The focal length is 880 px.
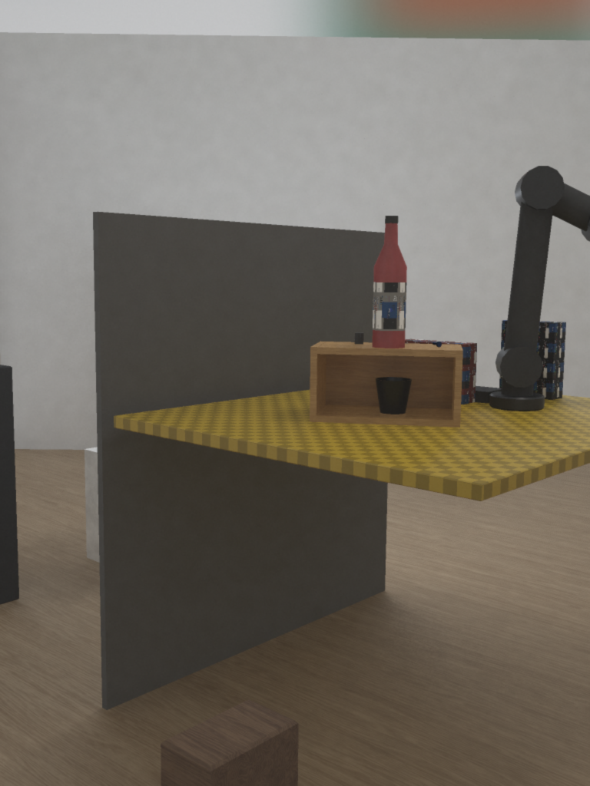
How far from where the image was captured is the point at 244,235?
2.437 metres

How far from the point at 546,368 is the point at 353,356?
62.2 centimetres

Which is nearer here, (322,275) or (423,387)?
(423,387)

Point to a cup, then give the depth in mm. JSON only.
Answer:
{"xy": [392, 394], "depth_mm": 2074}

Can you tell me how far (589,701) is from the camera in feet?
7.592

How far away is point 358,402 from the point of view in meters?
2.220

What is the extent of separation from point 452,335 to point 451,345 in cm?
340.6

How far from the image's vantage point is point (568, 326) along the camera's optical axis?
5.469 m

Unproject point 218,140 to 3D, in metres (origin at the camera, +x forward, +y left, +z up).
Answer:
(5.303, 0.458, 1.518)

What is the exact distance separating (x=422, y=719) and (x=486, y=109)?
4.065 meters

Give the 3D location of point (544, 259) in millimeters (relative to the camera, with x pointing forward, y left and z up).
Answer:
(2245, -633, 340)

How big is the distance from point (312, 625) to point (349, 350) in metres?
1.133

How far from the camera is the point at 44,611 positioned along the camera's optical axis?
2888 mm

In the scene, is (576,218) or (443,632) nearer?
(576,218)

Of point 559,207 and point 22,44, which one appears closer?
point 559,207

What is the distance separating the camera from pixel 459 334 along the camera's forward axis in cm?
546.9

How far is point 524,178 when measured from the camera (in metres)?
2.197

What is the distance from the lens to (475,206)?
5.368 m
